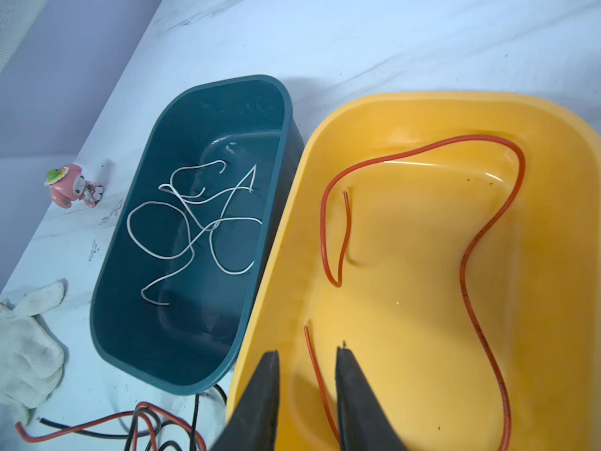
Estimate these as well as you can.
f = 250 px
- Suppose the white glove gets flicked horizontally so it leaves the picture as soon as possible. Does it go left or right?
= left
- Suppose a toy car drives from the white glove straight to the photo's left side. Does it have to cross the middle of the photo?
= no
